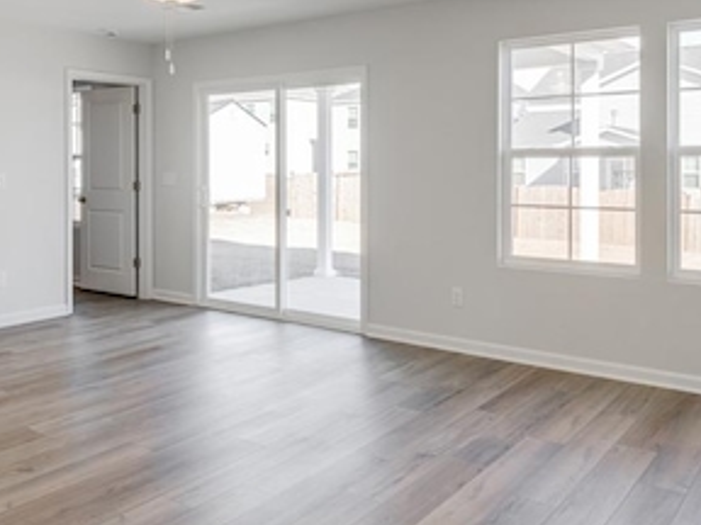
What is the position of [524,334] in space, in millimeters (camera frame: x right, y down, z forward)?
(1179, 470, 5211)

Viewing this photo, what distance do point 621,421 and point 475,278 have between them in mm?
1548

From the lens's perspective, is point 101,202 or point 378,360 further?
point 101,202

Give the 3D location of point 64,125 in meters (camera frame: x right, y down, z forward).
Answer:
(-2.58, -1.24, 6.29)

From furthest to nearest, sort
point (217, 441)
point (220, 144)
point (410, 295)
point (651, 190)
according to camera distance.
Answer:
point (220, 144) > point (410, 295) > point (651, 190) > point (217, 441)

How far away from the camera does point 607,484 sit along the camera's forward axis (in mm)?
3311

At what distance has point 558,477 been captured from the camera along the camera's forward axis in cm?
337

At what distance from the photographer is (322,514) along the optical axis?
9.71 ft

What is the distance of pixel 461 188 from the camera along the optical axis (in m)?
5.33

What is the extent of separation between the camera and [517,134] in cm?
517

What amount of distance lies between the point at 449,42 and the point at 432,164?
896mm

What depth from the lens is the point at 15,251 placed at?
6103mm

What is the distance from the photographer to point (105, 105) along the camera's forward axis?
24.0 feet

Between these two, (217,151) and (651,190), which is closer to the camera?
(651,190)

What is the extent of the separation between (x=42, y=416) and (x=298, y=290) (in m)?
2.87

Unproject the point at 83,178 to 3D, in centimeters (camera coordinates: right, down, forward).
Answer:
(-287, -91, 759)

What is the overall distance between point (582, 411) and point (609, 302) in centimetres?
92

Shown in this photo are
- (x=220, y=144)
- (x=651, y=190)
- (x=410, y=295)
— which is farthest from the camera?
(x=220, y=144)

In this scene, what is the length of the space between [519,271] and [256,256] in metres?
2.62

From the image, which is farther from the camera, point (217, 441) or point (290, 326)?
point (290, 326)

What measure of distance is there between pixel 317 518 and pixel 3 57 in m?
4.80

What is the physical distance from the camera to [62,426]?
3813 millimetres

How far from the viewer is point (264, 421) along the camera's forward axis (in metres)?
3.94
